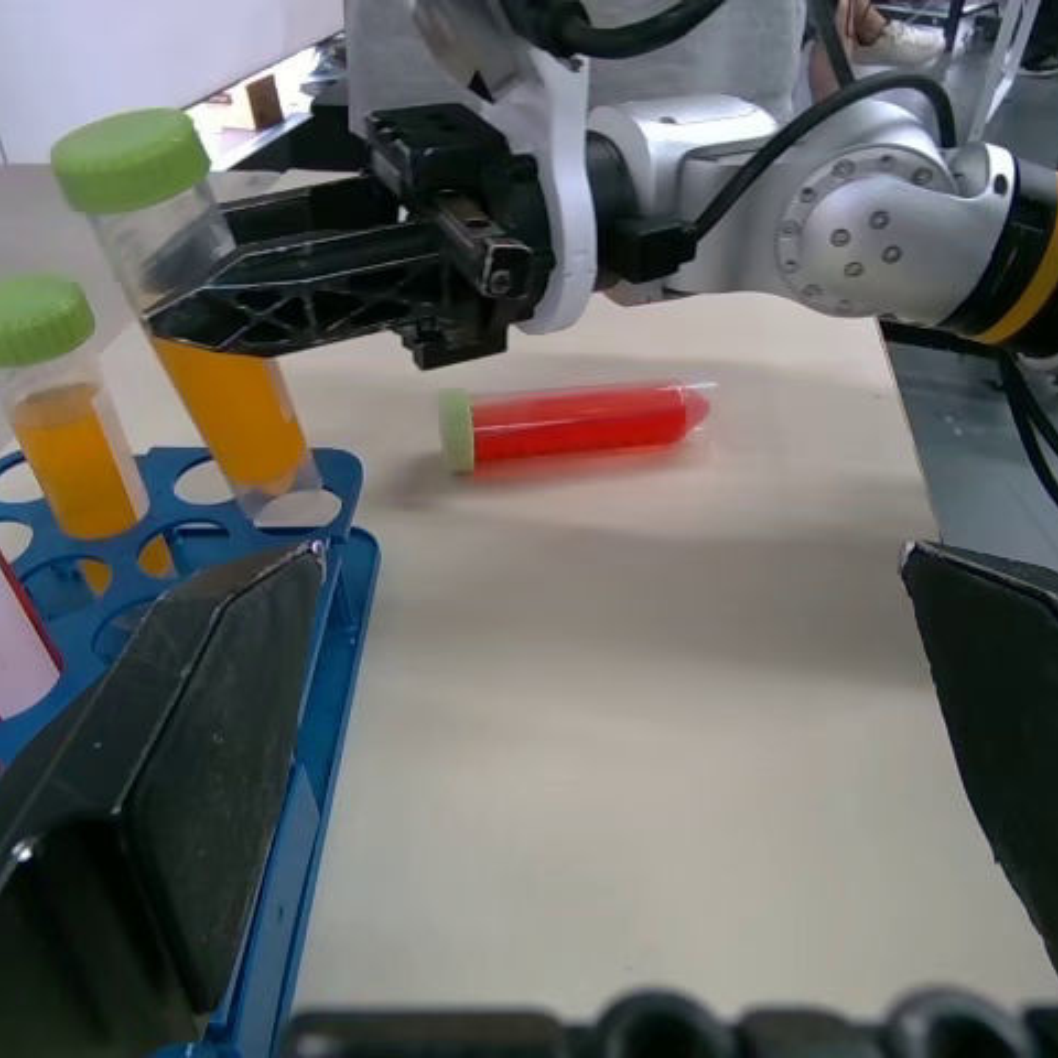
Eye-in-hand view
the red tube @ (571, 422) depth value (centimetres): 34.6
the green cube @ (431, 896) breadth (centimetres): can't see any green cube
